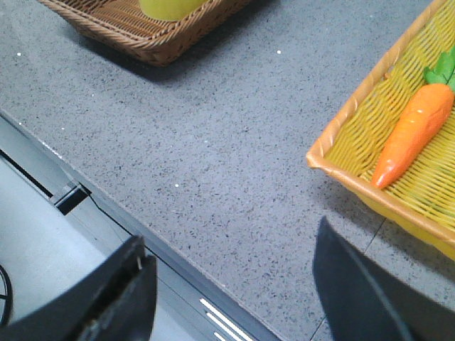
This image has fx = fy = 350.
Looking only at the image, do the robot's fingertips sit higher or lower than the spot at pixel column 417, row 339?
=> higher
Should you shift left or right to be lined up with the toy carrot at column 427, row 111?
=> right
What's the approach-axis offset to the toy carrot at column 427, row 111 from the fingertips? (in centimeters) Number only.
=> 23.4
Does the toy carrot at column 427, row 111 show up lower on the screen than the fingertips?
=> no
